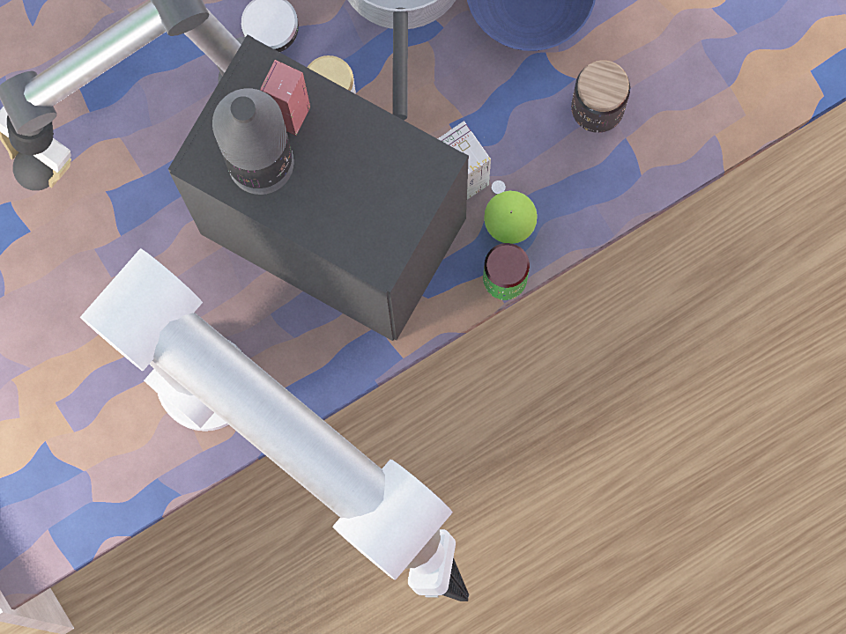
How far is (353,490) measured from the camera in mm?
3368

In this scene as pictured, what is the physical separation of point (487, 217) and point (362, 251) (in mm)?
448

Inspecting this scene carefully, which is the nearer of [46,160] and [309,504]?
[46,160]

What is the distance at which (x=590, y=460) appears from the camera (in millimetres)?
4461

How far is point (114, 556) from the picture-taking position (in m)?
4.443

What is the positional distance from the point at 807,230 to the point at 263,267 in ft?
3.675

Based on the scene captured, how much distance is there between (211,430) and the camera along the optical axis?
3.841 m

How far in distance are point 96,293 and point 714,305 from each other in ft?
3.835

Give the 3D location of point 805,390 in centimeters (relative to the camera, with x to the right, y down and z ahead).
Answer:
(65.8, 12.7, 447.6)

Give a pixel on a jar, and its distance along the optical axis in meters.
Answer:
(600,96), 3.775 meters

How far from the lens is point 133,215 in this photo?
12.797ft

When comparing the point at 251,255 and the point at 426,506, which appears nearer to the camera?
the point at 426,506

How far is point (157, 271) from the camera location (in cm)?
330.7

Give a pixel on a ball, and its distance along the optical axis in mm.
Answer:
(32, 172), 3765 mm

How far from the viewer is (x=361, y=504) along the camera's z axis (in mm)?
3372

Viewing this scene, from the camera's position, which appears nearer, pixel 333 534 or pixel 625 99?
pixel 625 99

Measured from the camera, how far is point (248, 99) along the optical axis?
10.323 feet

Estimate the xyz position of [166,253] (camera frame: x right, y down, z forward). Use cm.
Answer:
(-38.5, -9.6, 389.1)

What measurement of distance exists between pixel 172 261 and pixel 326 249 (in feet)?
1.702
